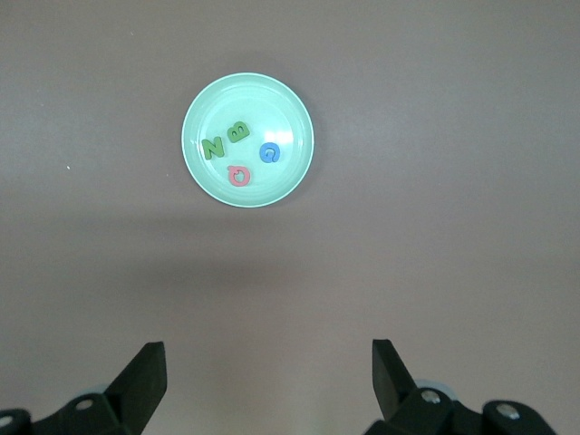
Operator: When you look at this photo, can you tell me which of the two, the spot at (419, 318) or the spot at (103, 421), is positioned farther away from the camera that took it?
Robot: It would be the spot at (419, 318).
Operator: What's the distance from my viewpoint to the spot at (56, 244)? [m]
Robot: I'd estimate 0.572 m.
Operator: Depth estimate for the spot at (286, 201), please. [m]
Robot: 0.561 m from the camera.
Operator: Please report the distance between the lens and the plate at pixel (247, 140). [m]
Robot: That's 0.544 m.
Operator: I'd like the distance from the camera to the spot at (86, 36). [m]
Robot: Approximately 0.525 m.
